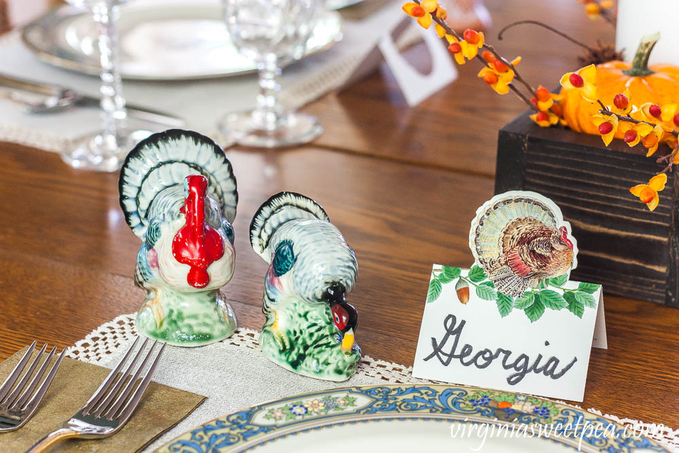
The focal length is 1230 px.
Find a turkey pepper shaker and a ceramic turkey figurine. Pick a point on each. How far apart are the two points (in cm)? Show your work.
Turkey pepper shaker: at (305, 288), depth: about 50.6 cm
Ceramic turkey figurine: at (182, 235), depth: about 51.5 cm
Gap across the image: about 5.7 cm
Depth gap = 51.5 - 50.6 = 0.9 cm
Total distance = sqrt(gap across the image^2 + depth gap^2) = sqrt(5.7^2 + 0.9^2) = 5.8 cm
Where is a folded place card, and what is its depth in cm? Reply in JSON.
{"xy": [512, 305], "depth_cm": 53.2}
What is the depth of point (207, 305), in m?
0.55
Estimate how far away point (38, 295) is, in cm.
59.2
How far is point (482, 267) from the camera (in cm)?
53.6
